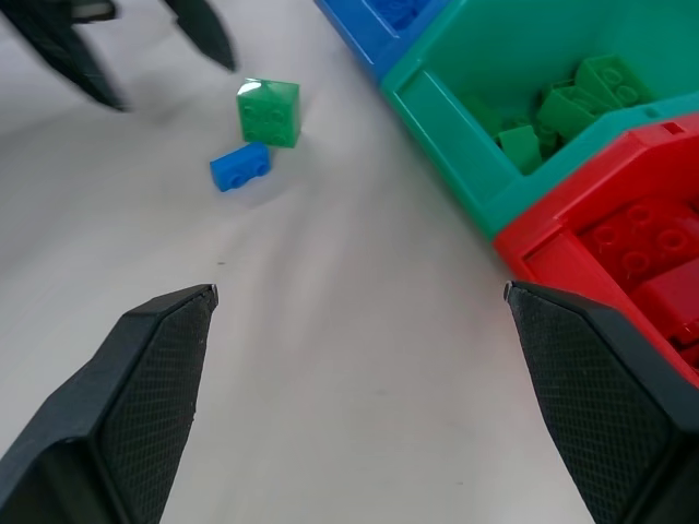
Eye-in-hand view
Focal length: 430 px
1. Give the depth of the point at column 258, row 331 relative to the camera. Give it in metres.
0.193m.
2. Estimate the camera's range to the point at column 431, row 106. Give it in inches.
8.7in.
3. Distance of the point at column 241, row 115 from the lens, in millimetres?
233mm.
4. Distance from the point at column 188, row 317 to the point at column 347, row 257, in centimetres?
13.7cm.
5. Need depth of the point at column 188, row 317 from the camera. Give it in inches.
3.3in.
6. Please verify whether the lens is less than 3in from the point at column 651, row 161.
No.
